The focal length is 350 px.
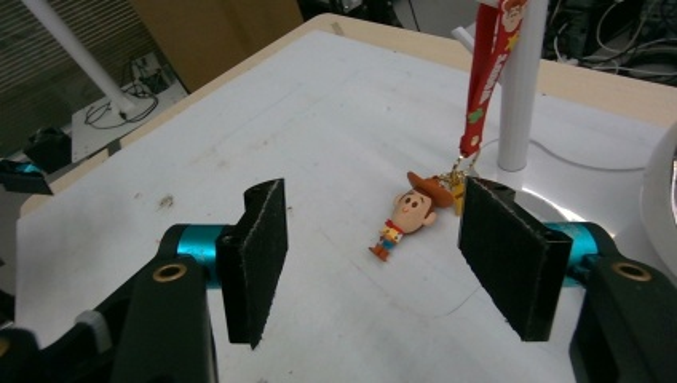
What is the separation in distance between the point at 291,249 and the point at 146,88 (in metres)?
2.05

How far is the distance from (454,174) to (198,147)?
318 mm

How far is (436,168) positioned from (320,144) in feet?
0.42

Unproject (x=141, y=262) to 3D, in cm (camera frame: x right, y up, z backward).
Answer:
(-18.7, -6.8, -32.7)

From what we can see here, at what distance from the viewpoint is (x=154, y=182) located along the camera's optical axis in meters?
0.41

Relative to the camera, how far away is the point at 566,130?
28.6cm

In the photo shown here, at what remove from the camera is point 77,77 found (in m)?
2.31

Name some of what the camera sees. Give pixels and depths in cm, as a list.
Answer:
- cowboy keychain [411,214]: 25.2 cm
- white stand [519,78]: 21.2 cm

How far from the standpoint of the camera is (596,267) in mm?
66

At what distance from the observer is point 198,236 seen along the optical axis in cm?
7.8

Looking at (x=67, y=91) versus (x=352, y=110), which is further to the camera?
(x=67, y=91)

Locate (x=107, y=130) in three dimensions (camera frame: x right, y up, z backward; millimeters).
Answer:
(-1231, 326, -1841)

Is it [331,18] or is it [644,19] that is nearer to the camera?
[331,18]

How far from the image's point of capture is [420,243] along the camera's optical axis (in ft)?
0.84

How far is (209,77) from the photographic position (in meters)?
1.82

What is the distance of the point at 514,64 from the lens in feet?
0.68

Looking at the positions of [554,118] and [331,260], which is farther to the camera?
[554,118]

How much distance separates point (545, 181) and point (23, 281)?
0.50 m
